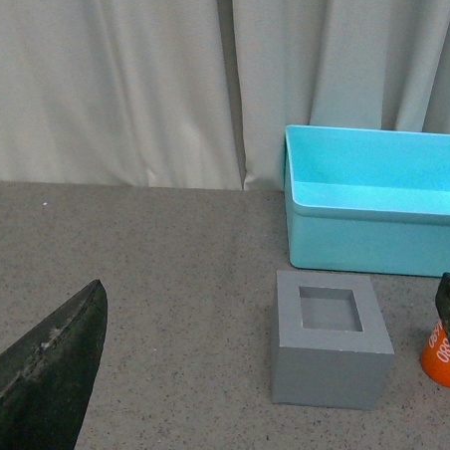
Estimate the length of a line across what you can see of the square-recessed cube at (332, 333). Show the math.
Physical size ≈ 11.7 cm
Edges: (328, 405), (337, 274)
Size in pixels = √((337 - 328)² + (405 - 274)²) = 131 px
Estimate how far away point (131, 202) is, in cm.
63.4
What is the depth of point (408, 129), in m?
0.63
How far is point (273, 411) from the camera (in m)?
0.35
